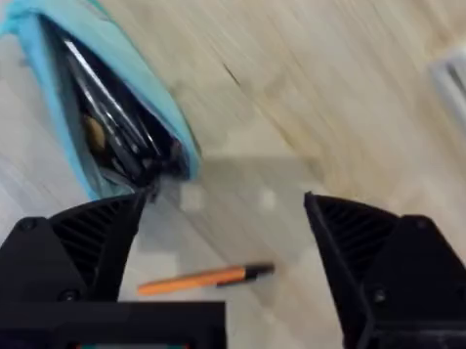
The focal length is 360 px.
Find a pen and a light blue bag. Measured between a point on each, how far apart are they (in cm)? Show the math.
Pen: pixel (237, 274), depth ≈ 37.8 cm
Light blue bag: pixel (78, 15), depth ≈ 27.6 cm
Difference across the image ≈ 26.4 cm
Depth difference = 37.8 - 27.6 = 10.2 cm
Straight-line distance = √(difference across the image² + depth difference²) = √(26.4² + 10.2²) = 28.3 cm
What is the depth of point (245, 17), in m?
0.374
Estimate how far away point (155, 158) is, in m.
0.338
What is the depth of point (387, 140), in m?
0.398
